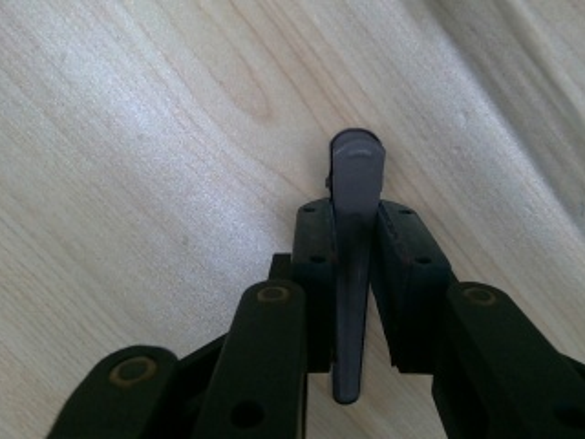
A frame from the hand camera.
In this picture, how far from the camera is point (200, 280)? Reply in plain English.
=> Maybe 115 mm.
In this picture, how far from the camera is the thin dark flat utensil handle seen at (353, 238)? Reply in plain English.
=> Maybe 91 mm.
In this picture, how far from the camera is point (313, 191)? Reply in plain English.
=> Maybe 104 mm.
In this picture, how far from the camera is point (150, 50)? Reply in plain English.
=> Maybe 103 mm.
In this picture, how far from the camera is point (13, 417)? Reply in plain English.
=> Maybe 129 mm.
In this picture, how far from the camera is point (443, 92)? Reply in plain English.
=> Maybe 99 mm.
